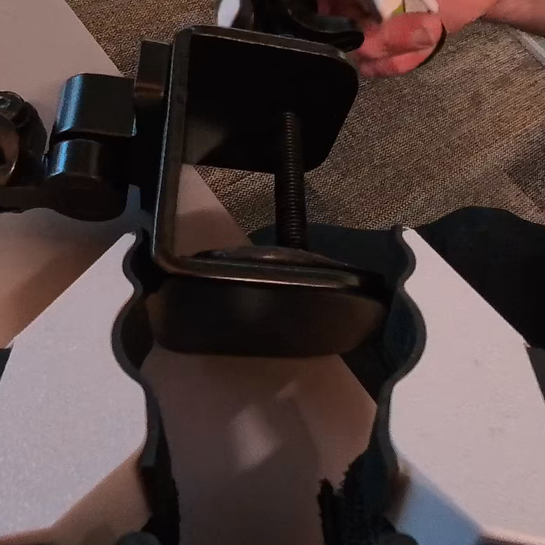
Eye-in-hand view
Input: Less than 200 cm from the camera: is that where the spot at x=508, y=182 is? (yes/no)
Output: yes
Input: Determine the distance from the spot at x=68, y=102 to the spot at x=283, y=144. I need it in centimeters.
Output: 6.7 cm
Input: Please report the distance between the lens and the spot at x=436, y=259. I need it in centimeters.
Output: 11.5 cm
